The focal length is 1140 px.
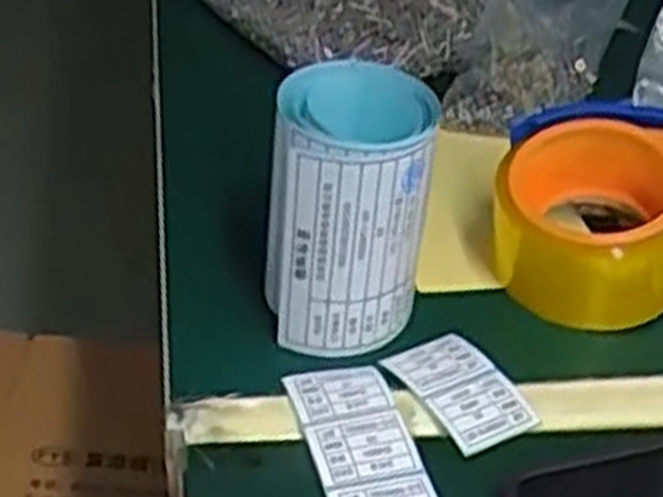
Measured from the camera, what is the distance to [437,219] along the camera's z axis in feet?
2.167

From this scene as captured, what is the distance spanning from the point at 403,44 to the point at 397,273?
0.829ft

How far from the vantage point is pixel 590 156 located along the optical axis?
54.6 centimetres

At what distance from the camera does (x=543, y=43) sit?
68.5 cm

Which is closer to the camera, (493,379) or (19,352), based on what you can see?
(493,379)

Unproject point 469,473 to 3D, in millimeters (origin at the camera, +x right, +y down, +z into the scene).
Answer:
(54, 88, 448)

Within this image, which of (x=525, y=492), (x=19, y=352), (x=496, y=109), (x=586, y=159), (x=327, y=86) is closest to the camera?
(x=525, y=492)

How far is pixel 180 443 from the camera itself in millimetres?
455

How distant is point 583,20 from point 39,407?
444 mm

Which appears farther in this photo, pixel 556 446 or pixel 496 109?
pixel 496 109

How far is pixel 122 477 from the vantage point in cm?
76.7

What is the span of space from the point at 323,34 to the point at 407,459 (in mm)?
317

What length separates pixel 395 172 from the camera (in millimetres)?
445

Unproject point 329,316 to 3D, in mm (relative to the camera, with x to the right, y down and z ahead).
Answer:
(-1, 28, 482)

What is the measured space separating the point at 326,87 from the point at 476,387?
14.1cm

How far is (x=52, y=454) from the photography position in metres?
0.772

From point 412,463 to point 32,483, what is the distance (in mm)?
389

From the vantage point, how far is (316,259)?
0.466 metres

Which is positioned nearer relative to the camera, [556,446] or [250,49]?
[556,446]

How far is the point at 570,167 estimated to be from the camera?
54.8cm

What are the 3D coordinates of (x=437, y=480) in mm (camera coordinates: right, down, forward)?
(41, 89, 444)

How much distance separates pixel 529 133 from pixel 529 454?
167 mm

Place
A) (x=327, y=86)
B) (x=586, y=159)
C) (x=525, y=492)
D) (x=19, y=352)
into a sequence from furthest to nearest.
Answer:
1. (x=19, y=352)
2. (x=586, y=159)
3. (x=327, y=86)
4. (x=525, y=492)
